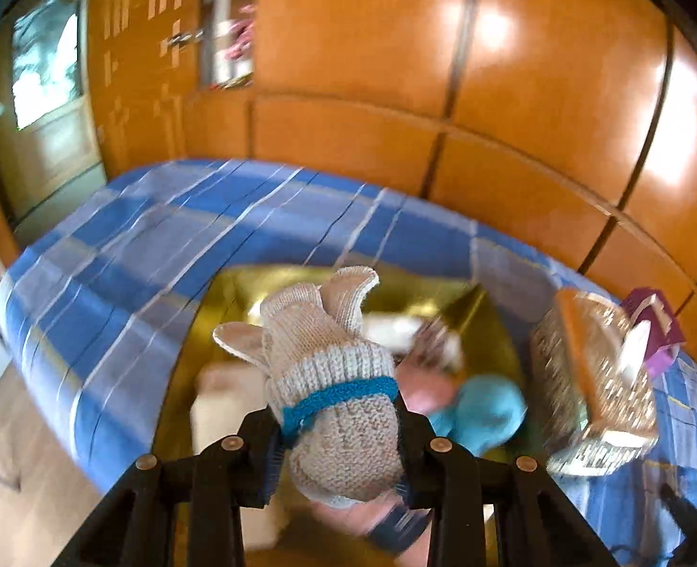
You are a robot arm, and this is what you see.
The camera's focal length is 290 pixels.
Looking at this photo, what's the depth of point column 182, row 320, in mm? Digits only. 271
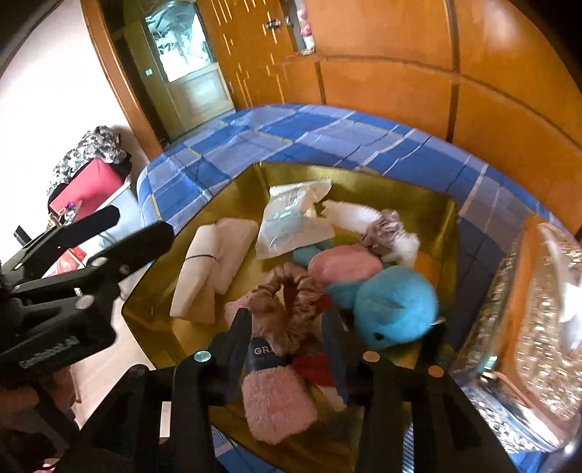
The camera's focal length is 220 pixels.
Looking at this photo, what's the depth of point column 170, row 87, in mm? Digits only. 2206
